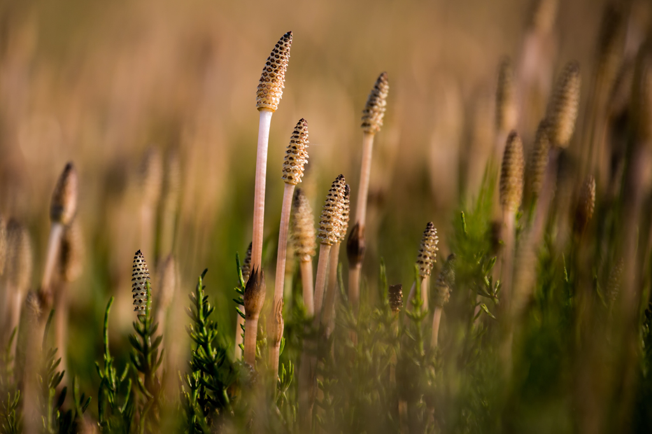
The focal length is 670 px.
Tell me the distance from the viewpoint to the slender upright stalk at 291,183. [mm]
about 293 mm
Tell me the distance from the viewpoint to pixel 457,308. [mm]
about 283 mm
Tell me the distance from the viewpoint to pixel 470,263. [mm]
about 298 mm
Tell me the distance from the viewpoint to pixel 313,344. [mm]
about 310 mm
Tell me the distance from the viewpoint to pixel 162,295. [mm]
about 347 mm
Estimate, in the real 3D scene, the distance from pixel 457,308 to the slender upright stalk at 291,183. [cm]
about 8.9 cm
